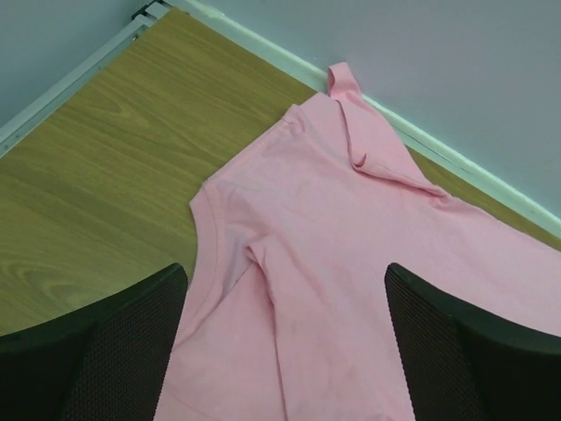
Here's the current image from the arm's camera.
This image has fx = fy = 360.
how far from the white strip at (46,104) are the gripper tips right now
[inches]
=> Around 12.7 inches.
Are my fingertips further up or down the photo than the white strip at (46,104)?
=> Down.
